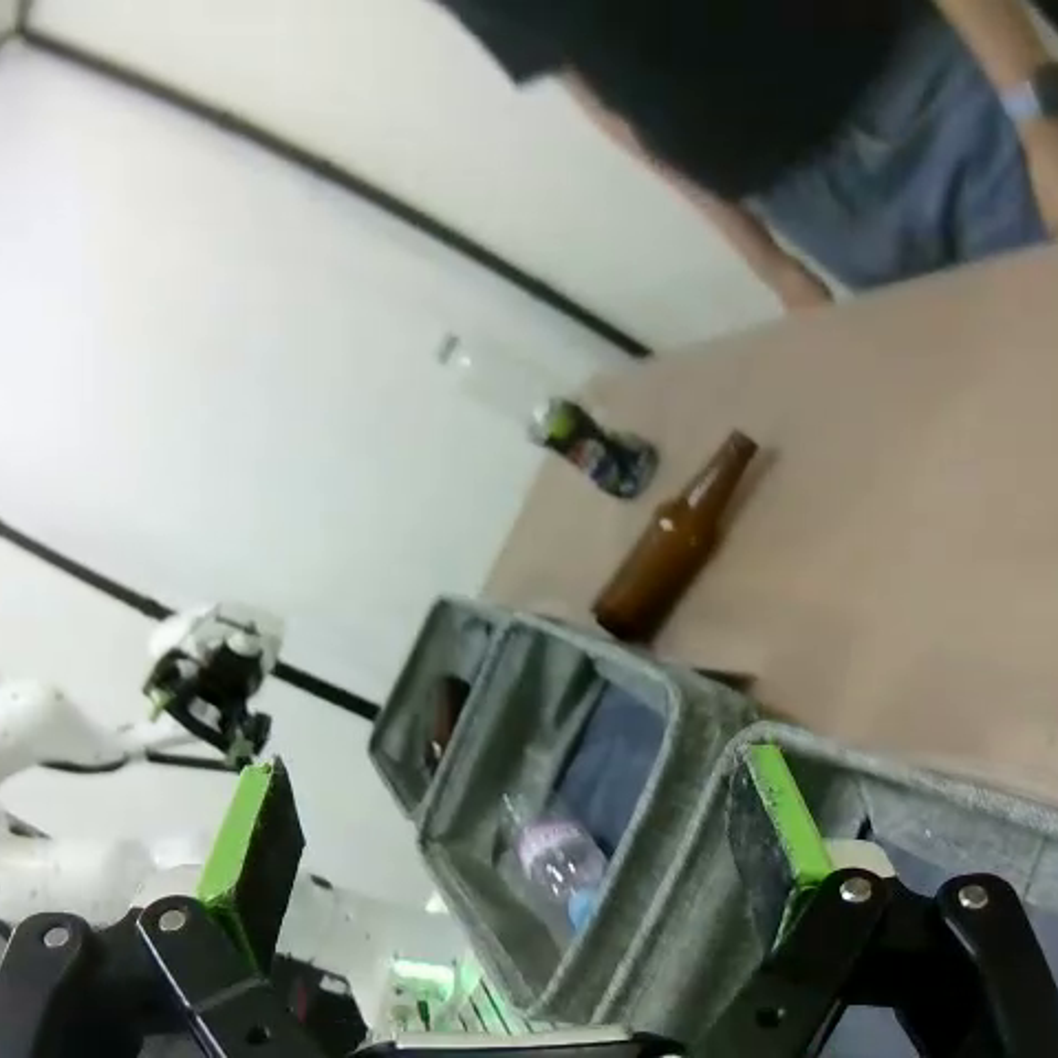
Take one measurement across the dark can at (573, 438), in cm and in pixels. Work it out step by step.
Physical size ≈ 13.6 cm
Endpoints: (533, 416), (649, 479)
Apparent size = sqrt((649 - 533)^2 + (479 - 416)^2) = 132 px
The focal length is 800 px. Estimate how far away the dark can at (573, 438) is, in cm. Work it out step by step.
Distance from the camera = focal length * physical size / apparent size = 800 * 13.6 / 132 = 82.4 cm
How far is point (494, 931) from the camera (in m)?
0.518
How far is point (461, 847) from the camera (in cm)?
65.9
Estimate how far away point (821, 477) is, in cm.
54.7
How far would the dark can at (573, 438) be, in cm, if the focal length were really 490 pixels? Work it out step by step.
Distance from the camera = focal length * physical size / apparent size = 490 * 13.6 / 132 = 50.5 cm
